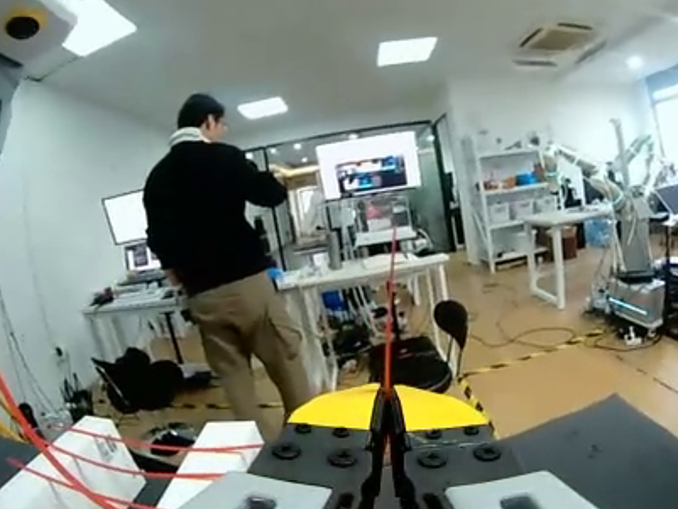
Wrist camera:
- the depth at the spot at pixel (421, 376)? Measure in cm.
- Looks like 127.7 centimetres.
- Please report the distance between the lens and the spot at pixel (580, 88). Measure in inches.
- 152.0 inches, roughly.
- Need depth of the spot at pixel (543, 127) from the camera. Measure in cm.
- I'd say 401.0 centimetres.
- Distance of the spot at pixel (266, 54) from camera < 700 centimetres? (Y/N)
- Y
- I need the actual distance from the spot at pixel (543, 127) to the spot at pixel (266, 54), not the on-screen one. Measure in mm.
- About 3630 millimetres, straight-line.
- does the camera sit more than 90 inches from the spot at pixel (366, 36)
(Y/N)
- Y
